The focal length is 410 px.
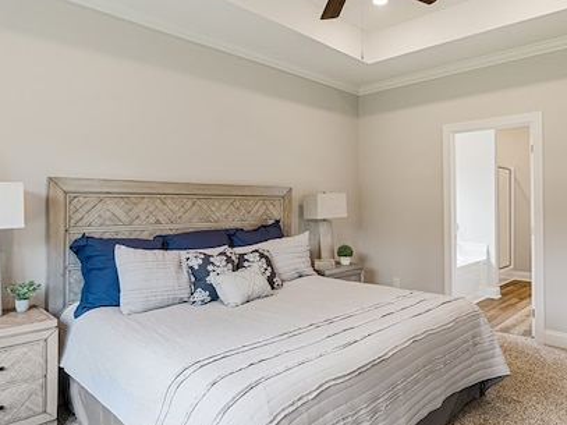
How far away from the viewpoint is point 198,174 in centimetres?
368

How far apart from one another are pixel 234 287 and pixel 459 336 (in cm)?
141

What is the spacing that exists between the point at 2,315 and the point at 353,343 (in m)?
2.04

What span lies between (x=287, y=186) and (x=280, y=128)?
1.93 ft

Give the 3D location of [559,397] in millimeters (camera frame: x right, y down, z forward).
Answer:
(1806, 1218, 2439)

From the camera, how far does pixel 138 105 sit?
11.0 ft

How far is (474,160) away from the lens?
5.68 m

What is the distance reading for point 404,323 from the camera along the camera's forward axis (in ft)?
6.93

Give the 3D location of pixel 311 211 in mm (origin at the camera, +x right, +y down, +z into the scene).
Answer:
(307, -14, 4258)

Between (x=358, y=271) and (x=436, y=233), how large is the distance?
0.97 metres

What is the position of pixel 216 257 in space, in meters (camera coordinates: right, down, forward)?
(-0.44, 0.31, 2.90)

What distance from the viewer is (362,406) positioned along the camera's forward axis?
1644mm

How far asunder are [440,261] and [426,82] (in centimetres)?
196

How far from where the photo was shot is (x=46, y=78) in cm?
297

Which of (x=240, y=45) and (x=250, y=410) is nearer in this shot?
(x=250, y=410)

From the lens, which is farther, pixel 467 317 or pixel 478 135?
pixel 478 135

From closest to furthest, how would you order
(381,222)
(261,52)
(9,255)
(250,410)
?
(250,410) < (9,255) < (261,52) < (381,222)

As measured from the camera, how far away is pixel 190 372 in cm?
167

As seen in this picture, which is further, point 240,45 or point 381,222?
point 381,222

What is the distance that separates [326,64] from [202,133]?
1515 millimetres

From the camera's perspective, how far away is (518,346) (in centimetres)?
338

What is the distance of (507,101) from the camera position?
12.1 ft

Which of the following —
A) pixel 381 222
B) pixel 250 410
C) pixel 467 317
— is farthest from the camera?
pixel 381 222
